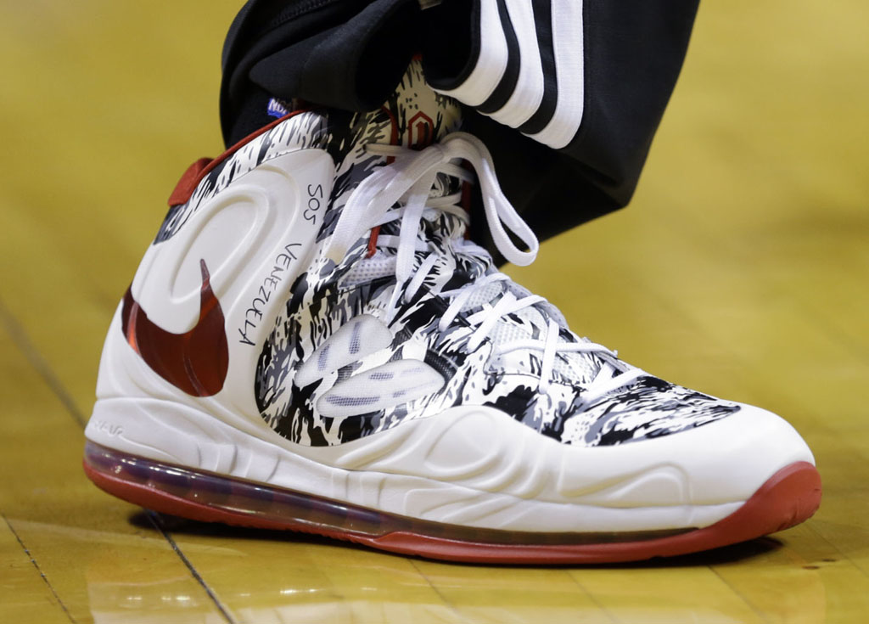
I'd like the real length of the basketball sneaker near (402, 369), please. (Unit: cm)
Approximately 32.0 centimeters
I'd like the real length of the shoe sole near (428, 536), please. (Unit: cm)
Approximately 31.6 centimeters
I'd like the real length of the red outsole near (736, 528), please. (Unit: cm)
Approximately 29.7 centimeters
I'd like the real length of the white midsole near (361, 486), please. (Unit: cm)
Approximately 29.6 centimeters
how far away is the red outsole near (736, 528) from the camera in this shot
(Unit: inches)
Approximately 24.9 inches
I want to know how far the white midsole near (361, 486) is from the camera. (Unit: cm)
Approximately 68.8 centimeters
